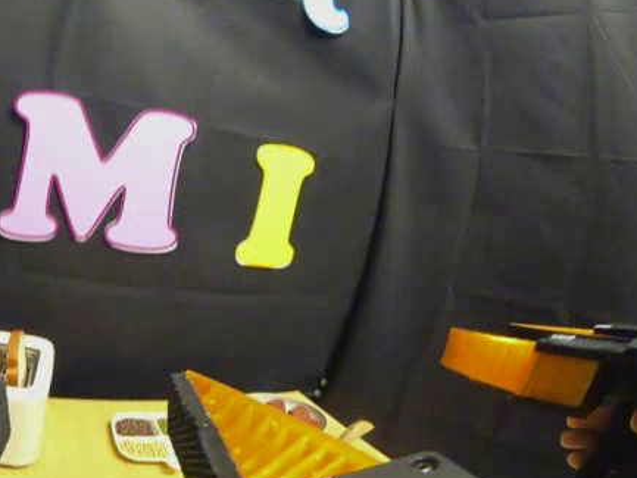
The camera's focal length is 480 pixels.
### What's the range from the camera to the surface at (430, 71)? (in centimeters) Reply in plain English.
The estimated depth of the surface at (430, 71) from the camera is 119.5 cm.

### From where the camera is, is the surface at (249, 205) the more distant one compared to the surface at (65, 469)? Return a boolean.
true

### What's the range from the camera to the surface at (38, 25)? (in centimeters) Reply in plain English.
From the lens, the surface at (38, 25) is about 66.9 cm away.

